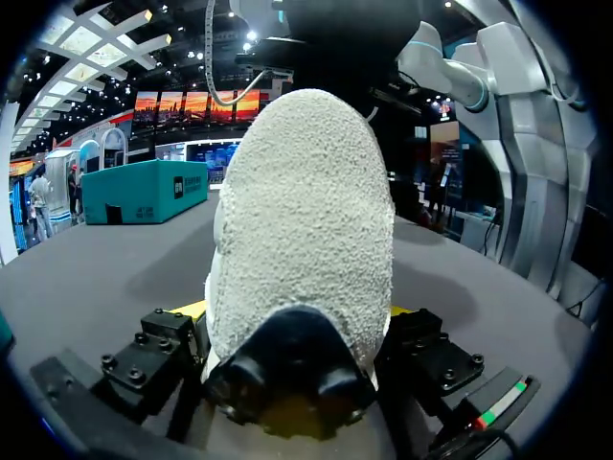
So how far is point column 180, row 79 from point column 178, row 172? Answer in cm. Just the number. 569.8
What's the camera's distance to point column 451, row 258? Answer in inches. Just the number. 9.9
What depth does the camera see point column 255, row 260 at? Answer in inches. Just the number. 2.4
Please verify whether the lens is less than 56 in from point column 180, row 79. no
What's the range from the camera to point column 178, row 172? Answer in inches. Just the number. 17.3
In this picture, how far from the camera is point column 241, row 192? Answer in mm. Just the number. 64
